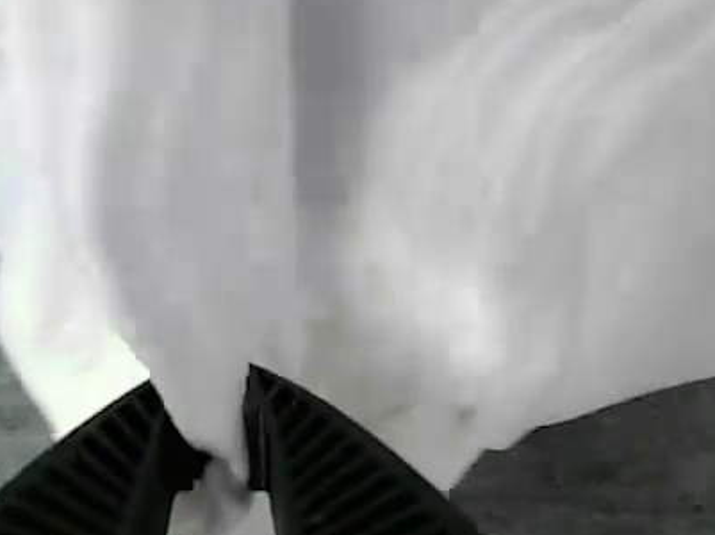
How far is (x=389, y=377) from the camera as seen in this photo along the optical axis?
0.159m

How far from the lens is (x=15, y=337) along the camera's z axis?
160 mm

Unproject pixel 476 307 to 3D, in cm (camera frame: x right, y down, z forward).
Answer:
(2.2, 0.8, 15.8)

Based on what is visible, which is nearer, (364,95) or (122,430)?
(122,430)

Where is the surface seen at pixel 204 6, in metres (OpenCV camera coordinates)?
(-0.026, -0.044, 0.135)

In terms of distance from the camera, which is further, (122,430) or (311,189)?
(311,189)

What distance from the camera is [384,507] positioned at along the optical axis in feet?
0.316

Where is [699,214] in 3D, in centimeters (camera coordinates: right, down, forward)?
(6.3, -1.0, 15.9)

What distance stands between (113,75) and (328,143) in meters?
0.041

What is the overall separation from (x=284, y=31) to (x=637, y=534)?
0.147m

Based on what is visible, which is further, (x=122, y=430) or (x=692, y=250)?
(x=692, y=250)

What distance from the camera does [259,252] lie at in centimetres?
15.2

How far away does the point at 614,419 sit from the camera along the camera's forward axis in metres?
0.193

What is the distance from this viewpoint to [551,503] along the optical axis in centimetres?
20.1

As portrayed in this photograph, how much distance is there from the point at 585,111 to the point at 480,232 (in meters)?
0.028

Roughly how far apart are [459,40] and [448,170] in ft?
0.076

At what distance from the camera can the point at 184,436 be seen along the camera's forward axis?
118mm

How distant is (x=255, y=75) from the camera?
14.3cm

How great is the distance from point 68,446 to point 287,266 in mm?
62

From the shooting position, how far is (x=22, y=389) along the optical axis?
17.1cm
